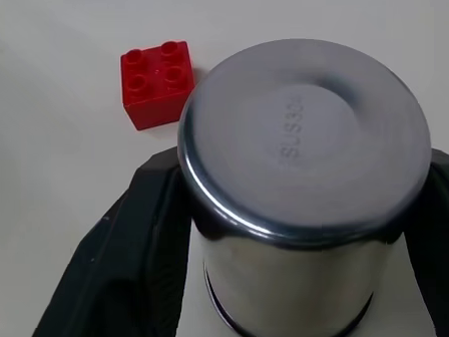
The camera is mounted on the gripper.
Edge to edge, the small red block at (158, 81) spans 3 cm.
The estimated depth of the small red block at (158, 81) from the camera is 17 cm.
